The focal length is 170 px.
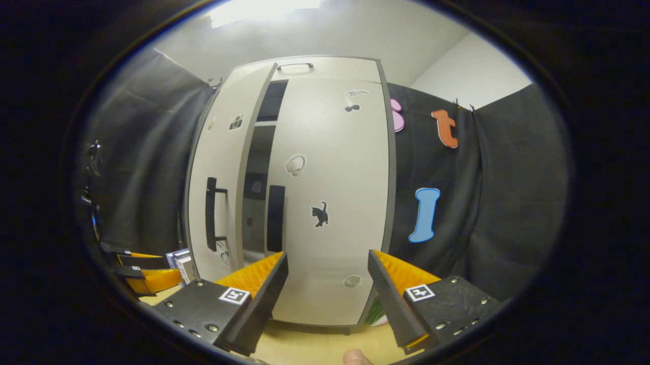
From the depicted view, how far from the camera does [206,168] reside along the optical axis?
27.9 cm

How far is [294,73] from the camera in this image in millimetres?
362

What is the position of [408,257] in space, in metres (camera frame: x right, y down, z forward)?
(0.430, 0.423, 0.695)

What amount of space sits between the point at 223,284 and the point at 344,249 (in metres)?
0.27

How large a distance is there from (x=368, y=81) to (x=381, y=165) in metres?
0.28

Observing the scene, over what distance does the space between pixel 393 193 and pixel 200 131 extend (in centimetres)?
51.3

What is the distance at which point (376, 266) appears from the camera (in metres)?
0.12

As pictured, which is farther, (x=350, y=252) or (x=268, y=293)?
(x=350, y=252)

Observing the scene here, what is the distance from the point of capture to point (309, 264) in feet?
1.04

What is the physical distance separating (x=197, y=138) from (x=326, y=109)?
0.35 meters

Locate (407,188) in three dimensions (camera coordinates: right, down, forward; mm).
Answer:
(374, 13, 685)

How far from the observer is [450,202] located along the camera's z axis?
65.9cm

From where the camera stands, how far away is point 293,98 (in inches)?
13.80

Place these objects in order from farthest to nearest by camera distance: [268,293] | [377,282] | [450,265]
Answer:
[450,265] > [377,282] > [268,293]

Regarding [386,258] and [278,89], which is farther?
[278,89]

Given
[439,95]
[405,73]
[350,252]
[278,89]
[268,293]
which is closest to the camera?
[268,293]

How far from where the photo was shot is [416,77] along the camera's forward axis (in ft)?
4.29

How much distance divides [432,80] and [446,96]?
36.0 centimetres

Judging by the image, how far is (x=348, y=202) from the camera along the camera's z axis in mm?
323

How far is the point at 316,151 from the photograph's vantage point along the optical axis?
33.4cm

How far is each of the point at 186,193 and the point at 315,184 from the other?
33.5 cm

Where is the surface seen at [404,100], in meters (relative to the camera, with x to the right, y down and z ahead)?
(0.427, -0.527, 0.691)
